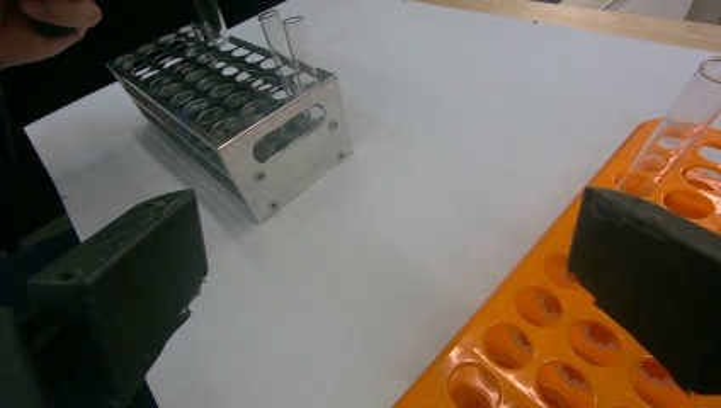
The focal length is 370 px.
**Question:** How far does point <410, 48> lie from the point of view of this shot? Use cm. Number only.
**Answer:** 43.1

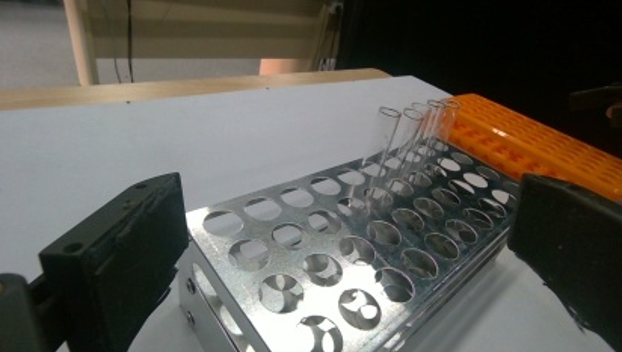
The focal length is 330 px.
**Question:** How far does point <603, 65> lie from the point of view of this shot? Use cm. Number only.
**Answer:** 91.2

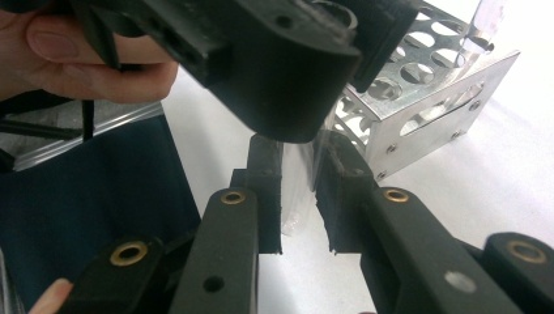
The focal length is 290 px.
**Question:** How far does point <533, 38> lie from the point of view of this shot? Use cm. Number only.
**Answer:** 27.9

